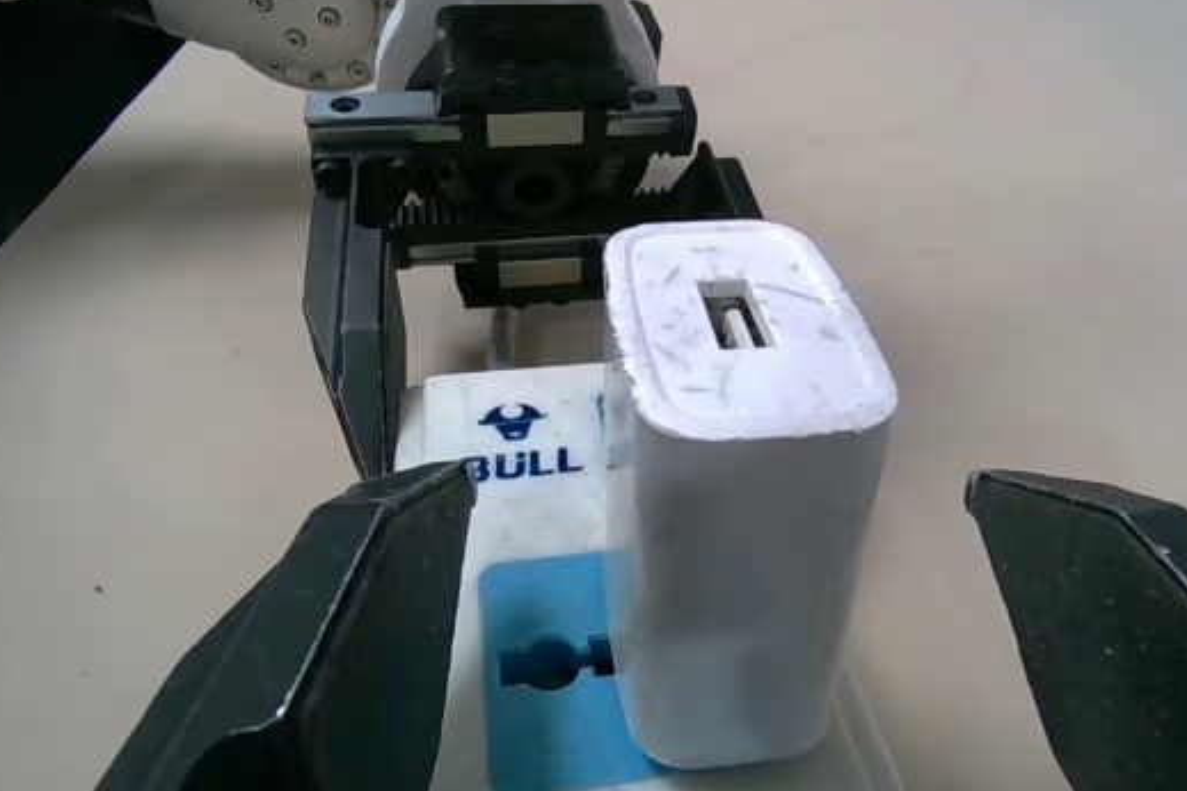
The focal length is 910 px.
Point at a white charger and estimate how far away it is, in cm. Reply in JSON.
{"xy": [749, 385], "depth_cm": 8.1}
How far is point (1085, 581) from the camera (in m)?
0.08
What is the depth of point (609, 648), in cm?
11.5
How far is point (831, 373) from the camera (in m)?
0.08
